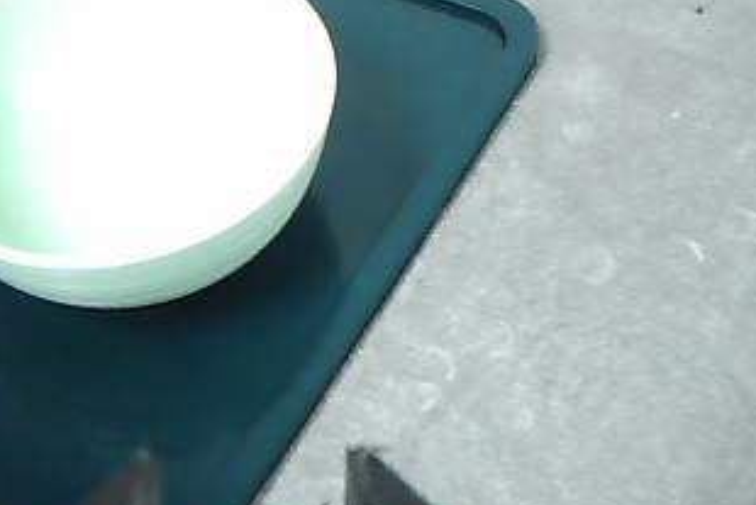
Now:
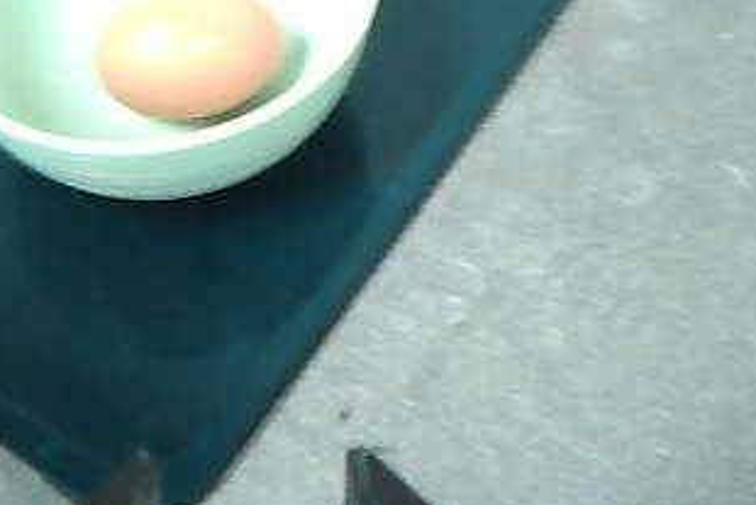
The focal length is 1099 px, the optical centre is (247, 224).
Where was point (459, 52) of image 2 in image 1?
[419, 142]
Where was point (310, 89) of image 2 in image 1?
[275, 190]
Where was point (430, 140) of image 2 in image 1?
[394, 229]
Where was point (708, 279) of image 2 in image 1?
[673, 354]
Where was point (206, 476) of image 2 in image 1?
out of view
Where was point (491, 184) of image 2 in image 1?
[456, 269]
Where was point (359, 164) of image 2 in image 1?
[327, 257]
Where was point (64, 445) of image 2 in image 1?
out of view
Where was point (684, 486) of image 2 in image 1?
out of view
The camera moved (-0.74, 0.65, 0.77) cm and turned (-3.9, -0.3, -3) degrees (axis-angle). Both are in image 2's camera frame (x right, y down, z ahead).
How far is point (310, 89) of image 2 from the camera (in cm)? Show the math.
In image 1: (275, 190)
Lens distortion: small
Corrected for the turn = (275, 190) rotated by (3.9, 0.3, 3) degrees = (285, 117)
Shift in y = 117 - 89 = 28 px
Pixels from centre = 117 - 224 = -107 px
Depth = (focal length · move down - pixels from centre · move ahead) / shift = (1099 · 0.65 - (-107) · 0.77) / 28 = (714.35 - (-82.39)) / 28 = 796.74 / 28 = 28.5 cm
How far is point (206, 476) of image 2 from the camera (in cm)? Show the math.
In image 1: out of view, so can't triangulate
Depth ≈ 29.3 cm
